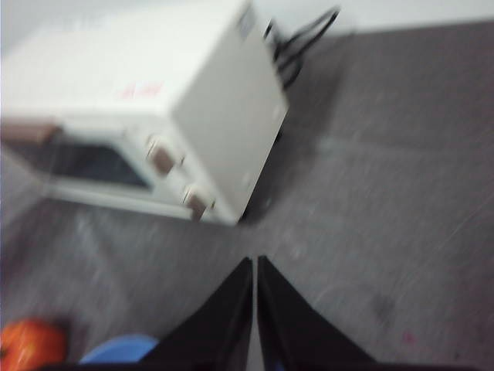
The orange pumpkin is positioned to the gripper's left.
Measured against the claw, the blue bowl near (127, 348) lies left.
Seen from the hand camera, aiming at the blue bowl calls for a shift down.
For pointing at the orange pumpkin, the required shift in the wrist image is down.
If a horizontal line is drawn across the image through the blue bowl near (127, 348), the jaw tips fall above it.
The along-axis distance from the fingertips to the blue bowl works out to 5.8 inches.
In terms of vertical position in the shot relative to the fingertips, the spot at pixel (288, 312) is further down.
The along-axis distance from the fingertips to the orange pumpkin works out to 6.8 inches.
